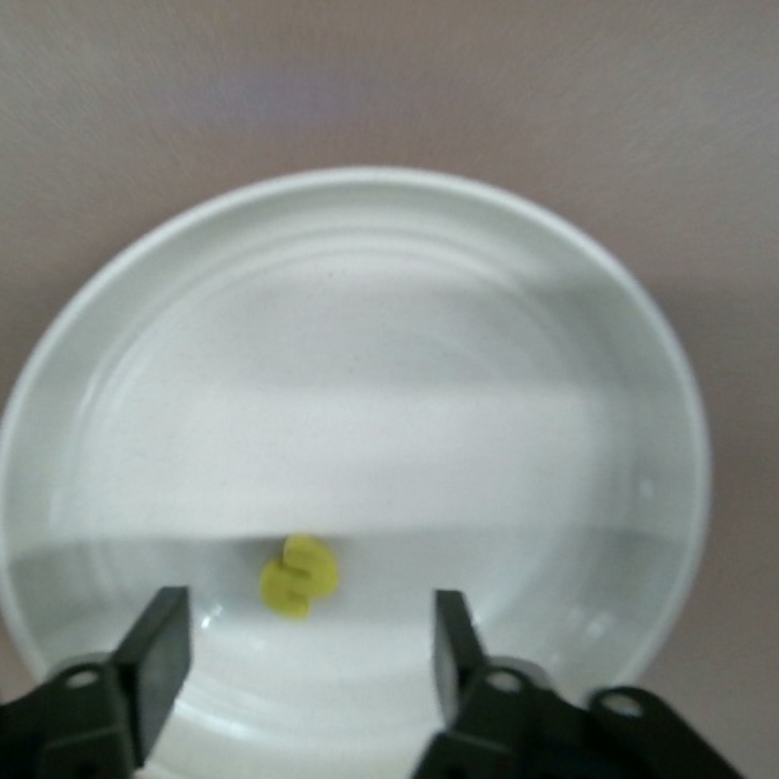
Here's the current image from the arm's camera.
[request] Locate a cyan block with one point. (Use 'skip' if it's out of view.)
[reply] skip
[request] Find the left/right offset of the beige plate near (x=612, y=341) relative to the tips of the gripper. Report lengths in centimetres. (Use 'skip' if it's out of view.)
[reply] right by 8.3 centimetres
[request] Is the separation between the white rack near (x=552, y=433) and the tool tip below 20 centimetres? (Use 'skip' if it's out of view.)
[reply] skip
